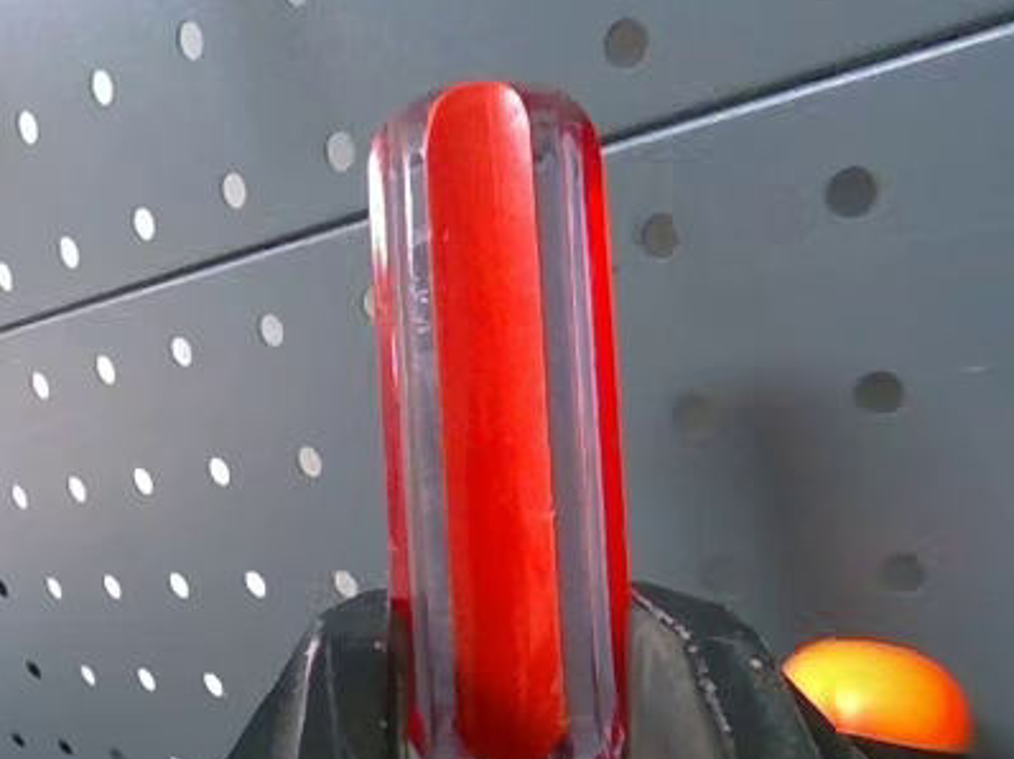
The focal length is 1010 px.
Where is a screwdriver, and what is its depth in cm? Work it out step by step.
Pixel: (510, 592)
Edges: (391, 603), (627, 590)
Apparent size = sqrt((627 - 391)^2 + (603 - 590)^2) = 236 px
Real size ≈ 2.3 cm
Depth = focal length * real size / apparent size = 1010 * 2.3 / 236 = 9.8 cm
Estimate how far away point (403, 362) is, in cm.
9.4
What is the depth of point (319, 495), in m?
0.19
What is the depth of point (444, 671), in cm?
9.5
